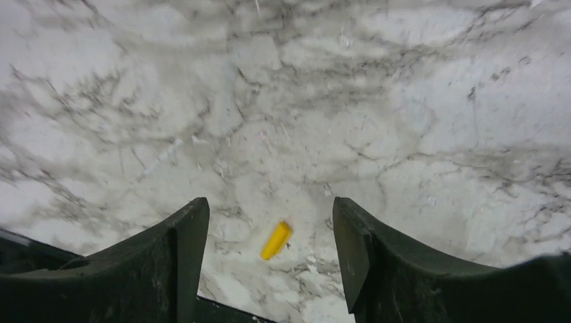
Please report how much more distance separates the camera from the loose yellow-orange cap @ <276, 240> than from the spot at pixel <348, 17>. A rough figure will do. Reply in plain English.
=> It's 6 cm deeper.
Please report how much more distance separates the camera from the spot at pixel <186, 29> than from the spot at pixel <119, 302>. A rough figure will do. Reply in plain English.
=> It's 21 cm deeper.
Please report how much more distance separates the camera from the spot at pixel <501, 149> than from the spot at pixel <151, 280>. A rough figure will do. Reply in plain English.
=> It's 14 cm deeper.
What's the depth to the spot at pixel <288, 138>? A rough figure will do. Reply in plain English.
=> 27 cm, roughly.
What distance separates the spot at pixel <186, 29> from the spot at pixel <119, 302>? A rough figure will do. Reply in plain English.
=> Close to 26 cm.
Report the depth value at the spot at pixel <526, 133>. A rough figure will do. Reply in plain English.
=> About 22 cm from the camera.
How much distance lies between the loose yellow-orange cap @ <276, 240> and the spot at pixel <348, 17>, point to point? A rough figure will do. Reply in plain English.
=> Roughly 20 cm in a straight line.
